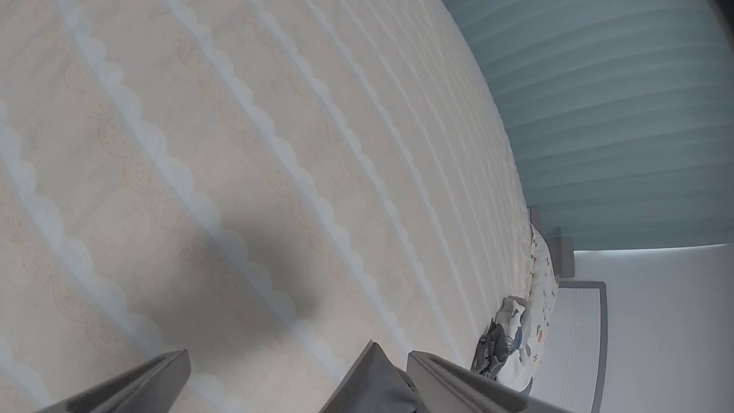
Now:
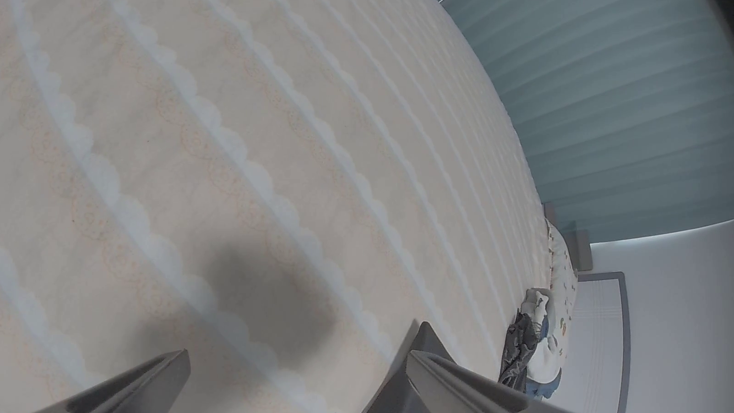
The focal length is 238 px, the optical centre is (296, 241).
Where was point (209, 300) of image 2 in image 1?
[154, 337]
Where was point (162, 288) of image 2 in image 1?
[110, 326]
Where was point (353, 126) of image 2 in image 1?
[319, 143]
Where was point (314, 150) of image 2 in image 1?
[270, 175]
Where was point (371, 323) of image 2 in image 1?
[323, 351]
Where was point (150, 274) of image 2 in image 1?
[98, 314]
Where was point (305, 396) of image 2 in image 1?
out of view
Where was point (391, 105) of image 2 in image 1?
[367, 116]
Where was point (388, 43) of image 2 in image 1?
[374, 43]
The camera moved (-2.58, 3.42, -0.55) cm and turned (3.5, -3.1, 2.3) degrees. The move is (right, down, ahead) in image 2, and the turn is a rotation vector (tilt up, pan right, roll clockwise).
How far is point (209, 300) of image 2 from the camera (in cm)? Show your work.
In image 1: (154, 337)
Lens distortion: too large to triangulate
Depth by eye ≈ 13.0 cm
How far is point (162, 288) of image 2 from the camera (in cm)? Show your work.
In image 1: (110, 326)
Lens distortion: too large to triangulate
Depth by eye ≈ 11.8 cm
